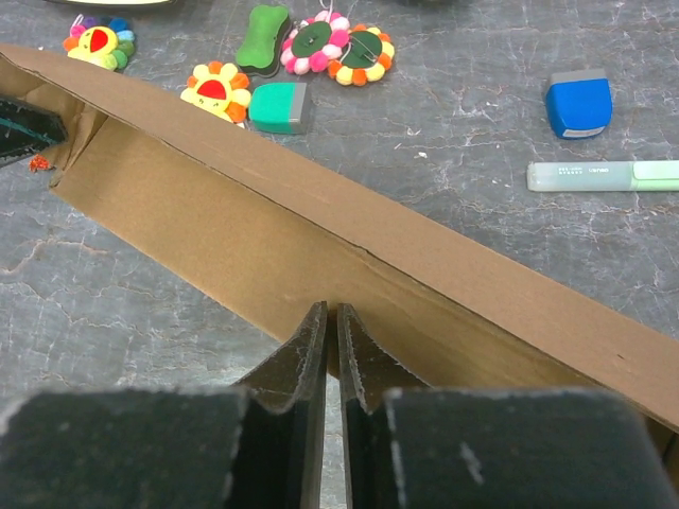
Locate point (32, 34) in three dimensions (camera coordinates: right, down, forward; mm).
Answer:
(-355, -257, 478)

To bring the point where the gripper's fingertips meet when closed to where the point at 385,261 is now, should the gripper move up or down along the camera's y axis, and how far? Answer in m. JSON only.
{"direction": "up", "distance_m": 0.019}

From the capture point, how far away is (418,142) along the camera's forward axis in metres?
0.362

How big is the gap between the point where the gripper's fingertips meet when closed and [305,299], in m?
0.012

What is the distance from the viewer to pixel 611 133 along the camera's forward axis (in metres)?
0.337

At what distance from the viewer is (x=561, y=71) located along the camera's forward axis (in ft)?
1.179

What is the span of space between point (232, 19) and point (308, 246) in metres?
0.385

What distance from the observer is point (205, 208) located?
16.9 centimetres

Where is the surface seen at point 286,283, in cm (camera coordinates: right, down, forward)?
(-1.9, 1.1, 15.6)

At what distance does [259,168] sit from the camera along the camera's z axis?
14.8cm

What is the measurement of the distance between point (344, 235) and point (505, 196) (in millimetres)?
250

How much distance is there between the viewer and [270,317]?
0.155 metres

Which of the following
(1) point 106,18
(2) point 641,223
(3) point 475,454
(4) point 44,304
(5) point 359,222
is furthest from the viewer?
(1) point 106,18

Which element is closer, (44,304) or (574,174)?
(574,174)

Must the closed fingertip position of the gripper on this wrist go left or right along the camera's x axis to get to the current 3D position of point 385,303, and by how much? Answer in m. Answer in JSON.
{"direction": "right", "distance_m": 0.019}

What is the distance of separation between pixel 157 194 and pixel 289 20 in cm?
31.1

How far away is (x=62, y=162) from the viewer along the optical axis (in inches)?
7.46

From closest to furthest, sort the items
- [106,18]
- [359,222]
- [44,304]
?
[359,222], [44,304], [106,18]

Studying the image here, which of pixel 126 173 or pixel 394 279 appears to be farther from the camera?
pixel 126 173

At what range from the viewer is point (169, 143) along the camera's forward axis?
0.144m

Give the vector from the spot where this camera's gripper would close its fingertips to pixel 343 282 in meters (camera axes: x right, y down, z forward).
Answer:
(0.004, -0.011, 0.001)

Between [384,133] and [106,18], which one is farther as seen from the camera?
[106,18]

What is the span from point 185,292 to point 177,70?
0.237m

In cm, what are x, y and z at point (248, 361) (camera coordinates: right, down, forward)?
(-7.2, 8.5, 33.4)

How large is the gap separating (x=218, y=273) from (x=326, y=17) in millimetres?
328

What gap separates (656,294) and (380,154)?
0.237m

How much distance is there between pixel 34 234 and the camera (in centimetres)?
40.0
